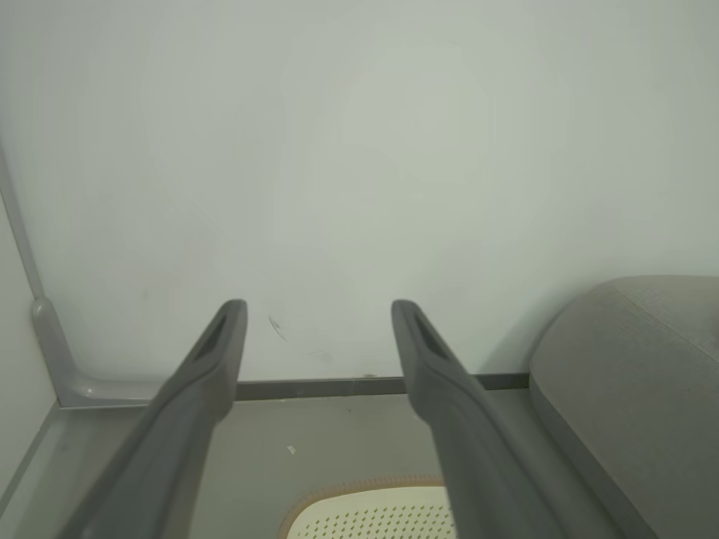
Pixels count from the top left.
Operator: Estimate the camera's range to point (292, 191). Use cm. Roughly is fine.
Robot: 50 cm
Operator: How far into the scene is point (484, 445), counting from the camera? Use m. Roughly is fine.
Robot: 0.07 m
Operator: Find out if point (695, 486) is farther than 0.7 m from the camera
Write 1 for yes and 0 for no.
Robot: 0
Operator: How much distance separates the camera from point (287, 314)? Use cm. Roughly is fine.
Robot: 61 cm
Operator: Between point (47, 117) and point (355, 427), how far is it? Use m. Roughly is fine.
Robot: 0.66 m
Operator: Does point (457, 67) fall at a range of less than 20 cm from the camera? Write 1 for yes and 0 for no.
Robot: 0
